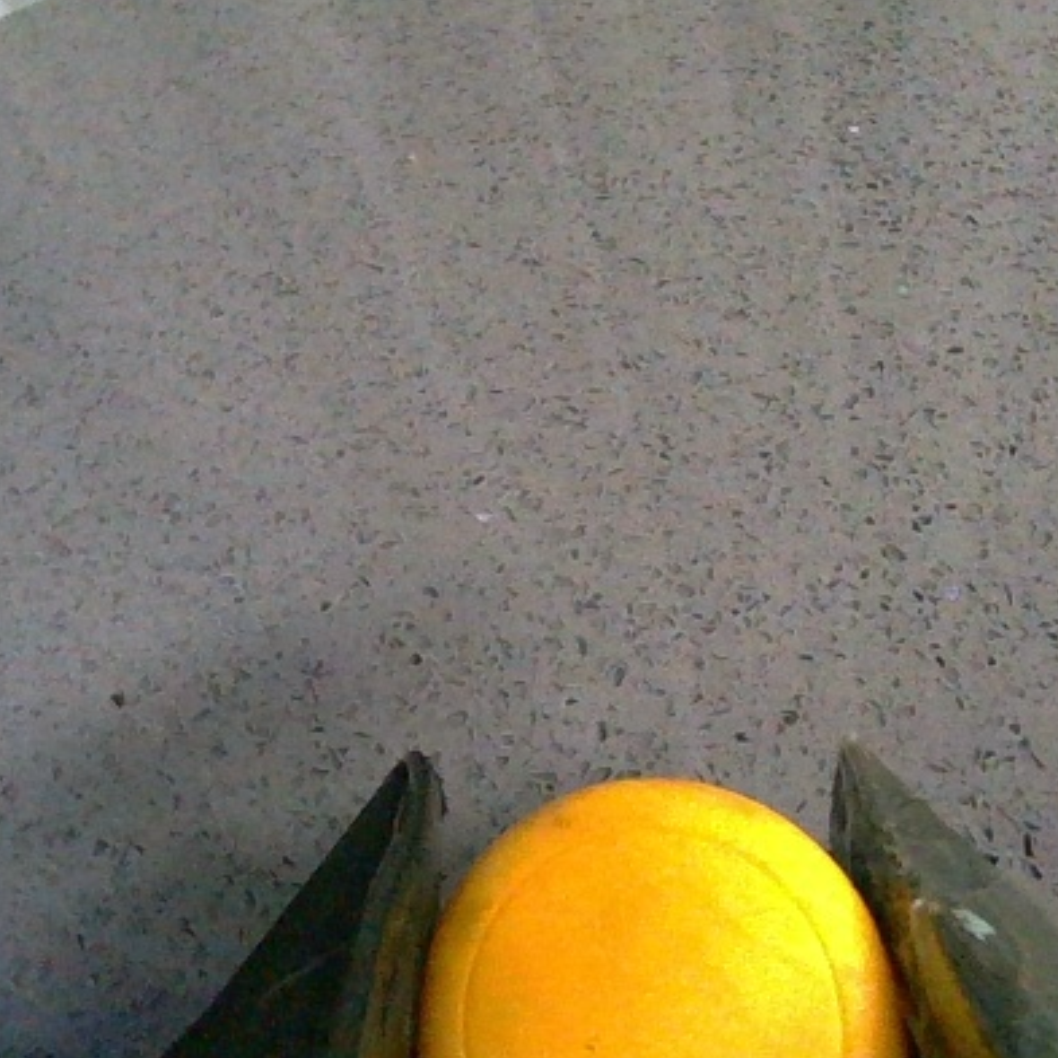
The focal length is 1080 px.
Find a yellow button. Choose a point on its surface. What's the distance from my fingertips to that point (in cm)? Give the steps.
Where the fingertips would meet: pixel (623, 786), depth ~ 10.2 cm
Yellow button: pixel (658, 994), depth ~ 7.5 cm
Forward = object depth - fingertip depth = 7.5 - 10.2 = -2.7 cm
Right of the fingertips ~ 0.0 cm
Down from the fingertips ~ 0.9 cm
Straight-line distance = sqrt(forward**2 + right**2 + down**2) = sqrt((-2.7)**2 + 0.0**2 + 0.9**2) = 2.8 cm
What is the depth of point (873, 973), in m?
0.08
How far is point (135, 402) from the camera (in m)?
0.24
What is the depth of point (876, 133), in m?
0.24
